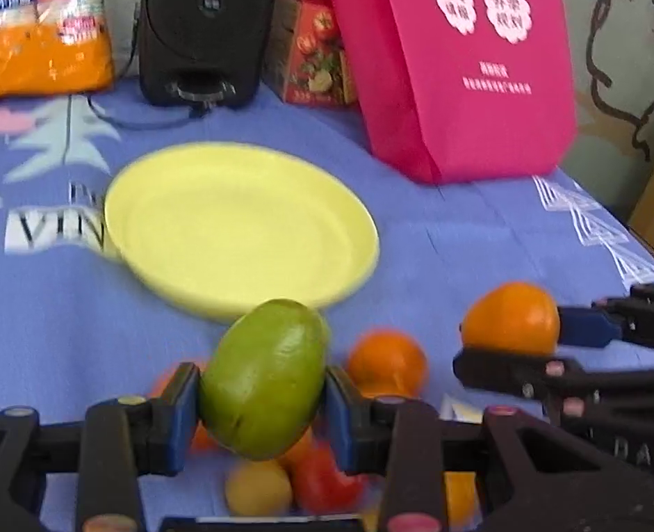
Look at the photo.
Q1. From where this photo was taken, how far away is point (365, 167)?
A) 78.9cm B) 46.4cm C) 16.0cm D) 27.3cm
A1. B

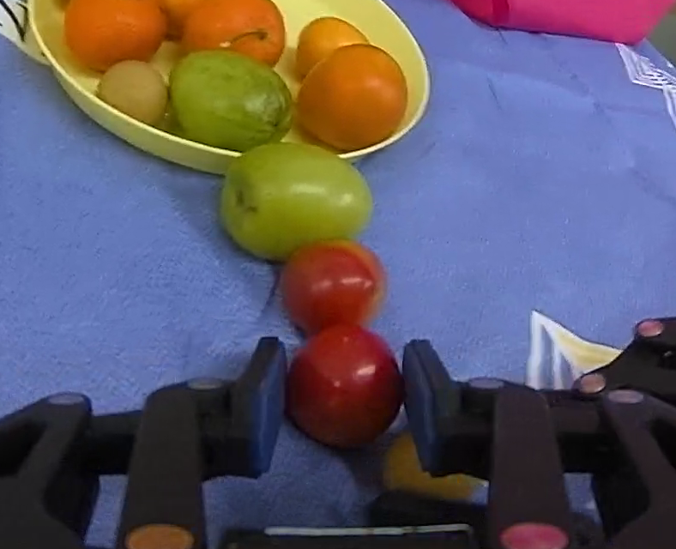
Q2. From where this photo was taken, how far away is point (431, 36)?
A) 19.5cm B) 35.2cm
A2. B

